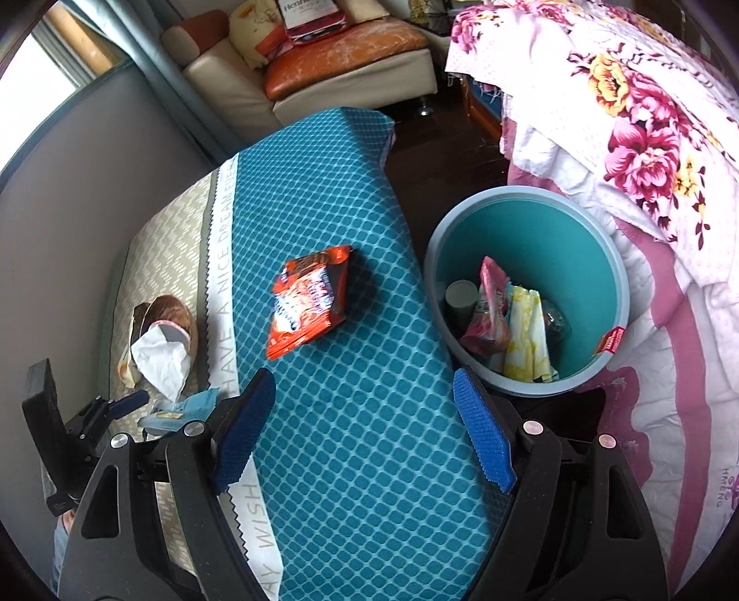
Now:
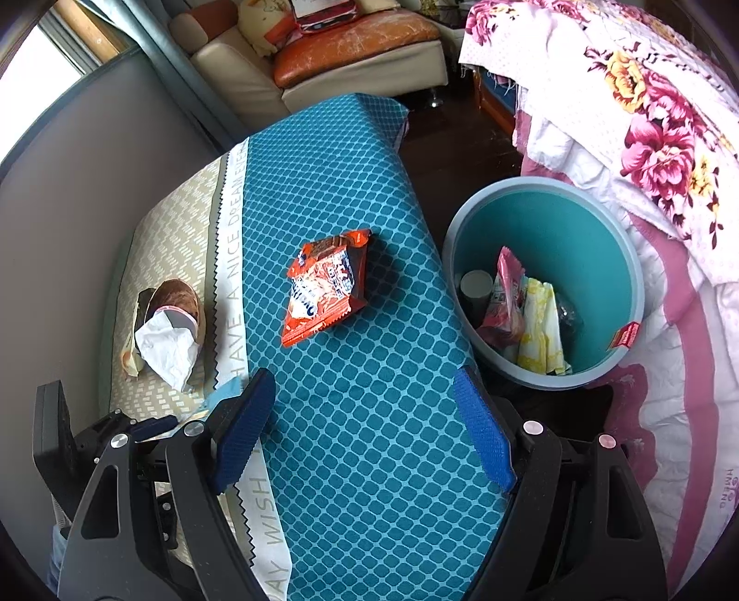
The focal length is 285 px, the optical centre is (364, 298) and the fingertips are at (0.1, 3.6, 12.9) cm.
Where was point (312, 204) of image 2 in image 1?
[298, 220]
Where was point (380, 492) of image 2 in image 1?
[363, 497]
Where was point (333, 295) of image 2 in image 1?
[313, 310]
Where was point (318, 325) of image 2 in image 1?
[301, 339]
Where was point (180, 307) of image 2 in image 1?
[174, 321]
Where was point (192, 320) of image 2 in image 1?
[185, 334]
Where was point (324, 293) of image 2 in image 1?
[305, 309]
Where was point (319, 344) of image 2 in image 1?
[303, 357]
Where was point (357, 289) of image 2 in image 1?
[336, 304]
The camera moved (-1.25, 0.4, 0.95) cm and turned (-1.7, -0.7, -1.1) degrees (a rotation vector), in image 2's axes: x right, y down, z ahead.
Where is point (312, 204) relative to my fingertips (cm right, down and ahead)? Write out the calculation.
Match in image 1: (298, 220)
Lens distortion: small
Corrected for the turn = (298, 220) rotated by (1.7, 0.7, 1.1) degrees = (303, 210)
Parallax in x = 303 - 312 = -9 px, too small to triangulate
Depth by eye ~ 28.6 cm
Right of the camera ~ -5.5 cm
Down from the camera ~ -9.9 cm
From the fingertips = (right, down, depth) - fingertips = (-5.5, -9.9, 28.6) - (0.1, 3.6, 12.9) = (-5.6, -13.5, 15.7) cm
Between the fingers? no
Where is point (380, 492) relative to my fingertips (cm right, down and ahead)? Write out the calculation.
Match in image 1: (363, 497)
Lens distortion: too large to triangulate
Depth by eye ~ 16.7 cm
Right of the camera ~ 1.1 cm
Down from the camera ~ 13.7 cm
From the fingertips = (right, down, depth) - fingertips = (1.1, 13.7, 16.7) - (0.1, 3.6, 12.9) = (1.0, 10.1, 3.8) cm
Between the fingers? no
